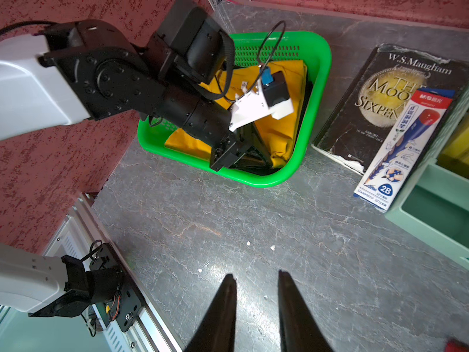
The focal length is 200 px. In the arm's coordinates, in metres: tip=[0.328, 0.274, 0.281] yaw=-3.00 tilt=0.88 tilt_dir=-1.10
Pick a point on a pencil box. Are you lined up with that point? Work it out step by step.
Pencil box: pixel (403, 146)
Spot straight below the gripper: (315, 261)
Error right in the picture ≈ 0.147 m
Error up in the picture ≈ 0.153 m
Picture right, in the arm's axes = (cos(yaw), sin(yaw)) = (cos(-3.00), sin(-3.00)) = (-0.990, -0.141)
Picture up, in the arm's axes = (-sin(yaw), cos(yaw)) = (0.141, -0.990)
Move = error right * picture right + error up * picture up = 0.147 * (-0.990, -0.141) + 0.153 * (0.141, -0.990) = (-0.124, -0.172) m
Target = tip + move = (0.328, 0.274) + (-0.124, -0.172) = (0.204, 0.102) m
Length of the move = sqrt((-0.124)^2 + (-0.172)^2) = 0.212 m
Lined up (within 0.02 m)? 0.212 >= 0.02, so no
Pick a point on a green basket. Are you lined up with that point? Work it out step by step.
Green basket: pixel (320, 91)
Spot straight below the gripper: (315, 261)
Error right in the picture ≈ 0.042 m
Error up in the picture ≈ 0.243 m
Picture right, in the arm's axes = (cos(yaw), sin(yaw)) = (cos(-3.00), sin(-3.00)) = (-0.990, -0.141)
Picture up, in the arm's axes = (-sin(yaw), cos(yaw)) = (0.141, -0.990)
Move = error right * picture right + error up * picture up = 0.042 * (-0.990, -0.141) + 0.243 * (0.141, -0.990) = (-0.007, -0.246) m
Target = tip + move = (0.328, 0.274) + (-0.007, -0.246) = (0.321, 0.028) m
Length of the move = sqrt((-0.007)^2 + (-0.246)^2) = 0.246 m
Lined up (within 0.02 m)? 0.246 >= 0.02, so no
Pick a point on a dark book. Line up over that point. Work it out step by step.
Dark book: pixel (381, 100)
Spot straight below the gripper: (315, 261)
Error right in the picture ≈ 0.139 m
Error up in the picture ≈ 0.245 m
Picture right, in the arm's axes = (cos(yaw), sin(yaw)) = (cos(-3.00), sin(-3.00)) = (-0.990, -0.141)
Picture up, in the arm's axes = (-sin(yaw), cos(yaw)) = (0.141, -0.990)
Move = error right * picture right + error up * picture up = 0.139 * (-0.990, -0.141) + 0.245 * (0.141, -0.990) = (-0.103, -0.262) m
Target = tip + move = (0.328, 0.274) + (-0.103, -0.262) = (0.225, 0.012) m
Length of the move = sqrt((-0.103)^2 + (-0.262)^2) = 0.282 m
Lined up already (within 0.02 m)? 0.282 >= 0.02, so no
